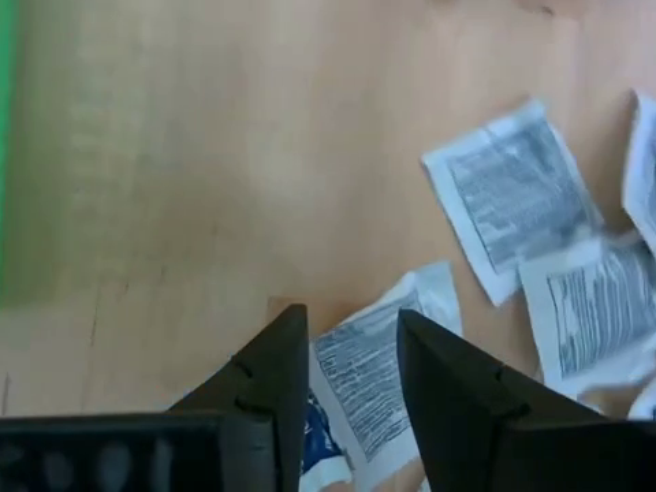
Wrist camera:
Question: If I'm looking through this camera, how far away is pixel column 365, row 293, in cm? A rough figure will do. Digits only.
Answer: 12

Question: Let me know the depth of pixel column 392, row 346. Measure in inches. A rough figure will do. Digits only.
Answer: 5

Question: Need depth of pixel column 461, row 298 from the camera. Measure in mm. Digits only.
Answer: 132

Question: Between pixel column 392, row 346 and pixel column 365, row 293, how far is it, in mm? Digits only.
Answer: 17

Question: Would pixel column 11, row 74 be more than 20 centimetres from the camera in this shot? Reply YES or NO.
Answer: NO

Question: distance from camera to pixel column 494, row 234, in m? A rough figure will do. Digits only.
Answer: 0.13

